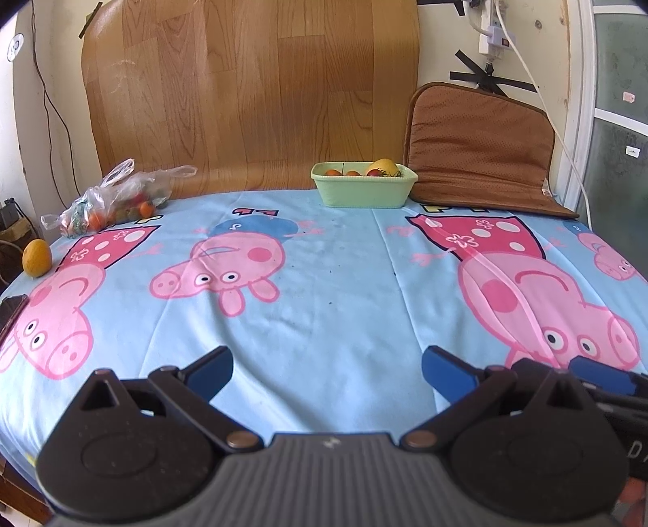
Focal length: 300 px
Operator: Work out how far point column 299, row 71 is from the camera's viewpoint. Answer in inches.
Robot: Around 18.4in.
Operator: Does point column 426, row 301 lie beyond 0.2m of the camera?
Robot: Yes
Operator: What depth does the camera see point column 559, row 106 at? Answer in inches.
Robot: The depth is 18.8in.
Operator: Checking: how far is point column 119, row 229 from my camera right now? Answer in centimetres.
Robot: Its depth is about 45.0cm.
